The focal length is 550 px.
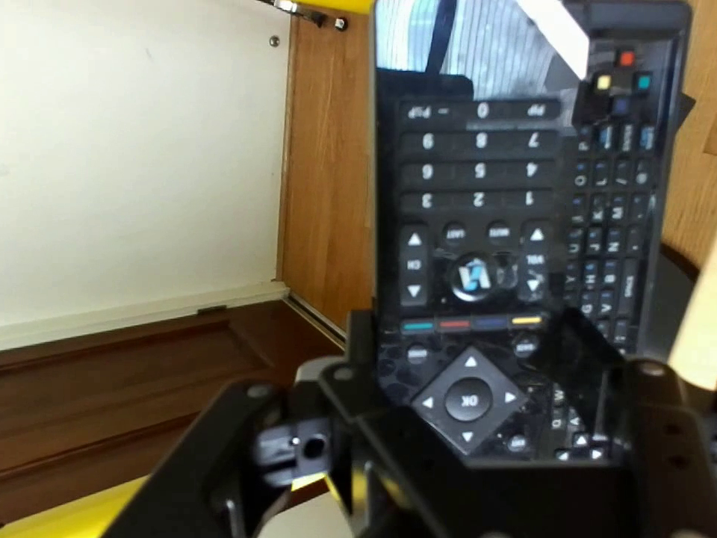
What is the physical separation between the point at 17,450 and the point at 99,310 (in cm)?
63.1

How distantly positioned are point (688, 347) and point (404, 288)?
9.0cm

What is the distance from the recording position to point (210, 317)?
77.09 inches

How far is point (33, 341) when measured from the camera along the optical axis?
5.606 feet

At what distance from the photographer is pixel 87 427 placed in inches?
54.42

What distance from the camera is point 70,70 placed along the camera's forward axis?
158.9 cm

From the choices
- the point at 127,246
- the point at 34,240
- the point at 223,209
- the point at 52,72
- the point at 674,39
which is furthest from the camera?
the point at 223,209

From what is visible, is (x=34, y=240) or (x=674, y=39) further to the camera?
(x=34, y=240)

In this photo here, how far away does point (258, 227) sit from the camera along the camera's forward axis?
212.1 cm

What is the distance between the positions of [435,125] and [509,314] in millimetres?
58

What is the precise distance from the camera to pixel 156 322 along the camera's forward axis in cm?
189.5

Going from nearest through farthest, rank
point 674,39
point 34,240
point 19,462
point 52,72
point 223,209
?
point 674,39, point 19,462, point 52,72, point 34,240, point 223,209

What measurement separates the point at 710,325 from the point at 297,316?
1898 mm

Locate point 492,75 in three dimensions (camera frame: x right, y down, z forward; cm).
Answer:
(3.5, -5.1, 14.3)

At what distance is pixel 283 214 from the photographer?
213.7 cm

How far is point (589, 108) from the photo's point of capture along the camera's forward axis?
14.7cm

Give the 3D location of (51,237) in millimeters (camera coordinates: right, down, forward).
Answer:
(-943, -98, 1705)

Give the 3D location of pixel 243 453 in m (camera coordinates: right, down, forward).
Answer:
(-0.020, 0.033, 0.098)

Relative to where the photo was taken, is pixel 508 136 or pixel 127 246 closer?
pixel 508 136

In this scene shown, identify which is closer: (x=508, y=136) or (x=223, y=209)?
(x=508, y=136)

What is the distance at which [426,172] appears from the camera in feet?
0.49

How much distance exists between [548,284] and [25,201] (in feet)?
5.95

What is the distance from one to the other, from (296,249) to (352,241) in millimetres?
396
